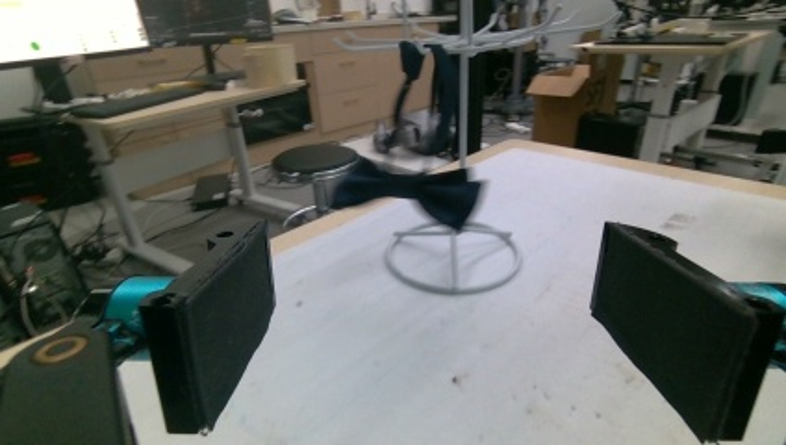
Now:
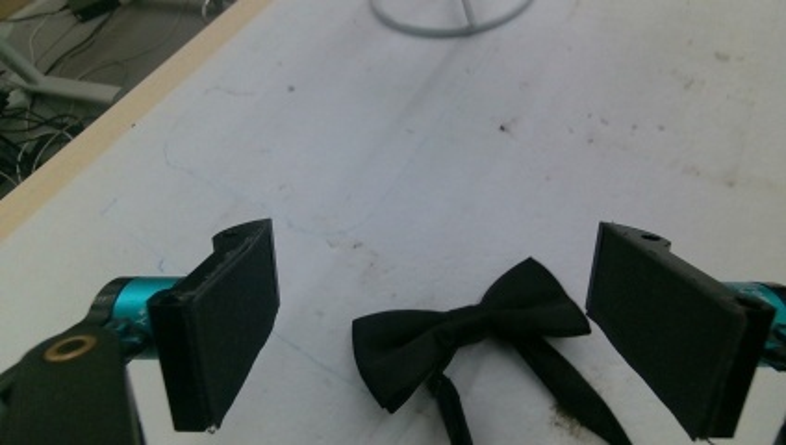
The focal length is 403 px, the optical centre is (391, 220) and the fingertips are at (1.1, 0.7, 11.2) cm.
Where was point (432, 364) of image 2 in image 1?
out of view
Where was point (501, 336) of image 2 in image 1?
out of view
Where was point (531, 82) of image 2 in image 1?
[492, 345]
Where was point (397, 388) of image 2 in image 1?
out of view
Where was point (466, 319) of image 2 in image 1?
out of view
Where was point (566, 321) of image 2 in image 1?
out of view
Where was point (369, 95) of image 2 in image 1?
[356, 324]
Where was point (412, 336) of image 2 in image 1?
out of view
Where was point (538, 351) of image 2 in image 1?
out of view
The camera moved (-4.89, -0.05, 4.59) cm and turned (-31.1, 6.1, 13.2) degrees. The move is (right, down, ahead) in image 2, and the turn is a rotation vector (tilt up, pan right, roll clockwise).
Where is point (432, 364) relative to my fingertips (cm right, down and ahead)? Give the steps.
In image 1: out of view, so can't triangulate
Estimated depth ≈ 16.3 cm
Right of the camera = (x - centre x) × depth / focal length = (432 - 391) × 16.3 / 403 = 1.7 cm
Down from the camera = (y - centre y) × depth / focal length = (364 - 220) × 16.3 / 403 = 5.8 cm
Offset = (right, down, depth) - fingertips = (1.7, 5.8, 16.3) - (1.1, 0.7, 11.2) = (0.6, 5.1, 5.1) cm
Between the fingers? no
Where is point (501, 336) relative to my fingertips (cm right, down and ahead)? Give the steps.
In image 1: out of view, so can't triangulate
Estimated depth ≈ 17.2 cm
Right of the camera = (x - centre x) × depth / focal length = (501 - 391) × 17.2 / 403 = 4.7 cm
Down from the camera = (y - centre y) × depth / focal length = (336 - 220) × 17.2 / 403 = 5.0 cm
Offset = (right, down, depth) - fingertips = (4.7, 5.0, 17.2) - (1.1, 0.7, 11.2) = (3.6, 4.3, 6.0) cm
Between the fingers? no
